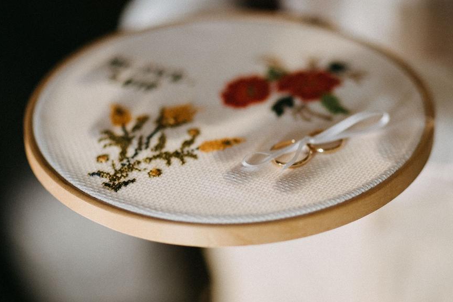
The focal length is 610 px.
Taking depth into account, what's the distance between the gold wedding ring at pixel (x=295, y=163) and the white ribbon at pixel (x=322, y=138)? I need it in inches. Somewhere around 0.7 in.
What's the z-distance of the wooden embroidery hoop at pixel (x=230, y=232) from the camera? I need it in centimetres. Estimated at 27.0 cm.
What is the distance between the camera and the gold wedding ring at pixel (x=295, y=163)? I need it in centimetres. Maybe 30.1 cm.
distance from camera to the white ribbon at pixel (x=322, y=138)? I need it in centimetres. I'd estimate 30.7 cm.
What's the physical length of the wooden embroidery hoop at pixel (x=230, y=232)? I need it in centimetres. around 17.4 cm
